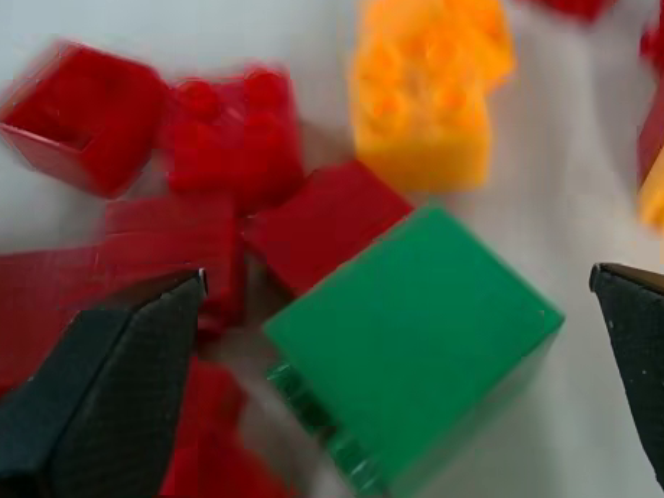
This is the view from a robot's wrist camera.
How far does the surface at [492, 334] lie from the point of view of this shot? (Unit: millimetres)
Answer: 95 mm
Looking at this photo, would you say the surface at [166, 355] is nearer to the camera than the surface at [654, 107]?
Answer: Yes
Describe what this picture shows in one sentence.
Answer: A gripper's two dark fingers are open above a pale surface scattered with red, yellow-orange and green toy building bricks.
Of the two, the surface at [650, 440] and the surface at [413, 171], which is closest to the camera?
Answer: The surface at [650, 440]
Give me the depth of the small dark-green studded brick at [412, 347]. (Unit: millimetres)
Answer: 96 mm
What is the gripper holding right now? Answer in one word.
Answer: Nothing
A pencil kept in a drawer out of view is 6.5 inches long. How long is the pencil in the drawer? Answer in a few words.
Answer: 6.5 inches
